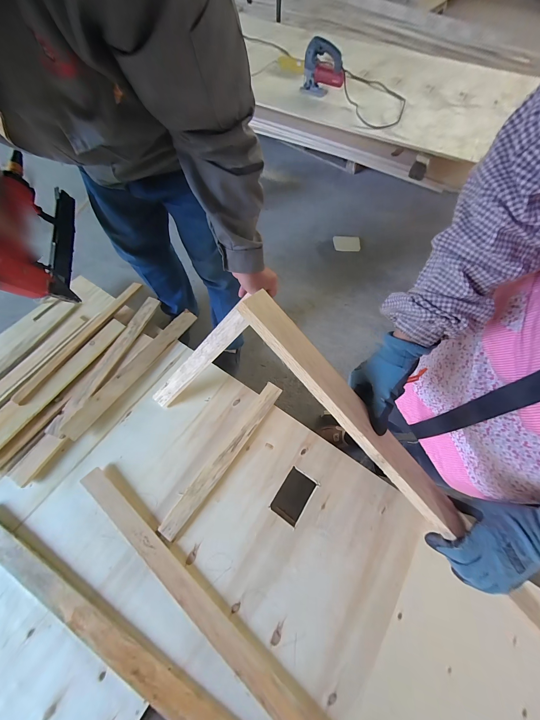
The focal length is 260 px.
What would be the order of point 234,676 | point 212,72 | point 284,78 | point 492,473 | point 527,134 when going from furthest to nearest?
point 284,78, point 234,676, point 492,473, point 212,72, point 527,134

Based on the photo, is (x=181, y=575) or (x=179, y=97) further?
(x=181, y=575)

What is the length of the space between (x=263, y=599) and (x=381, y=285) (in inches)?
52.80

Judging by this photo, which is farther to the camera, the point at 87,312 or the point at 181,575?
the point at 87,312

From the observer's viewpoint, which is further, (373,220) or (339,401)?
(373,220)

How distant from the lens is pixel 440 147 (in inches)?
50.34

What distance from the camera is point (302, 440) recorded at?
88.1cm

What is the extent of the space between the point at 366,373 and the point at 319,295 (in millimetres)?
1025

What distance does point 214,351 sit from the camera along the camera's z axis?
0.750m

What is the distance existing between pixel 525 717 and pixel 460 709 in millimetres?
156

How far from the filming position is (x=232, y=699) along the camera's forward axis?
2.014 feet

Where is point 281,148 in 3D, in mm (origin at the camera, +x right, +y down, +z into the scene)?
(79, -1397, 1735)

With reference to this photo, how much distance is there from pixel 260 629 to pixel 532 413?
31.49 inches

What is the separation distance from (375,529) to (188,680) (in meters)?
0.600

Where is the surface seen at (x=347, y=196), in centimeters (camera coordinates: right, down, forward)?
(47.5, -100.5, 160.7)

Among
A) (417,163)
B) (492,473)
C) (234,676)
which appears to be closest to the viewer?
(492,473)

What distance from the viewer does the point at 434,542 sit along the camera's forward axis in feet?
1.135

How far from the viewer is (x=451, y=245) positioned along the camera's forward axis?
0.935 feet

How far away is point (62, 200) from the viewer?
697 millimetres

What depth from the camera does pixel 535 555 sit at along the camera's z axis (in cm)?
30.6

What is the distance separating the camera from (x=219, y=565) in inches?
28.62

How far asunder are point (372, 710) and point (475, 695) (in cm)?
26.7

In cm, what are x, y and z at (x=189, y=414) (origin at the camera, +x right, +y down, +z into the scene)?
(-28.3, 19.1, 92.5)
